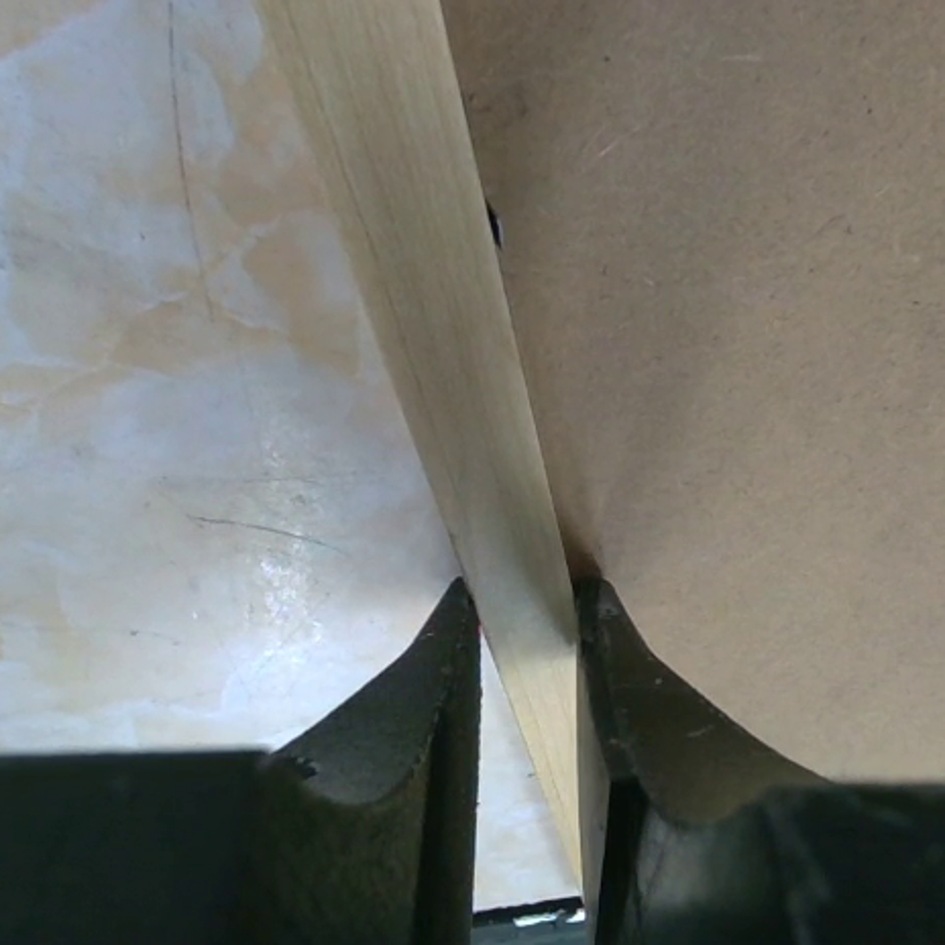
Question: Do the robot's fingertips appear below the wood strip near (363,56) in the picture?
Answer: Yes.

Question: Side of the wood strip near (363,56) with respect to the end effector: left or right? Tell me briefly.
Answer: Left, I think.

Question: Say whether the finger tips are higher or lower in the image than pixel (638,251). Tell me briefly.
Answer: In the image, the finger tips appear lower than pixel (638,251).

